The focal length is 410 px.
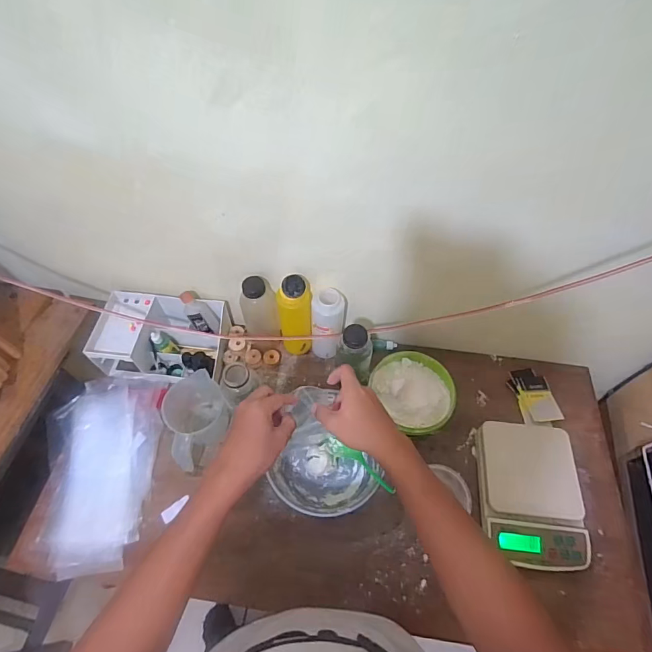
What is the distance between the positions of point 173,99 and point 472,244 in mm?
472

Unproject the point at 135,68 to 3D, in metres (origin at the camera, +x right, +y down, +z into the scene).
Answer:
(-0.219, -0.295, 0.467)

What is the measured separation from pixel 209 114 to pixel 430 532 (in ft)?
1.754

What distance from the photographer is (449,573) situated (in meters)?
0.382

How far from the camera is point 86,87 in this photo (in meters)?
0.495

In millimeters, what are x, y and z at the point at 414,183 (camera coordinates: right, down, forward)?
(121, -196, 557)

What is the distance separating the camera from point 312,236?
65.3 cm

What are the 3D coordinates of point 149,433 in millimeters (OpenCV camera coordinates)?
(-321, 196, 739)

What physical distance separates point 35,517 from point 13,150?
57.9 centimetres

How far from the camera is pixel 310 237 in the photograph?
655 mm

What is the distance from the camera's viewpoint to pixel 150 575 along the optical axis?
1.215 feet

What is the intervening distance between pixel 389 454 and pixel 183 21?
19.94 inches

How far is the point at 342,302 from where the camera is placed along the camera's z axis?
712 millimetres

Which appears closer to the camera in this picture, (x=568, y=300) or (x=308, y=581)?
(x=308, y=581)

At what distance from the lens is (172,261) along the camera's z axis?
0.762 meters

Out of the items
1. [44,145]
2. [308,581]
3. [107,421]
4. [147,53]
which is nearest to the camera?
[147,53]

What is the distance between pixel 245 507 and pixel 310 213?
1.620 ft

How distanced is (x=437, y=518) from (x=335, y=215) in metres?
0.425

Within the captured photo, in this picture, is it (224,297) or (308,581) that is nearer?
(308,581)

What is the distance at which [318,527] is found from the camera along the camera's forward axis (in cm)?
67.7

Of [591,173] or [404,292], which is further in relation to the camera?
[404,292]

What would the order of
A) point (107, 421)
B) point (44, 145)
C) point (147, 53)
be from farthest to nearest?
point (107, 421)
point (44, 145)
point (147, 53)

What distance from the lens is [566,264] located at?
63.7 centimetres
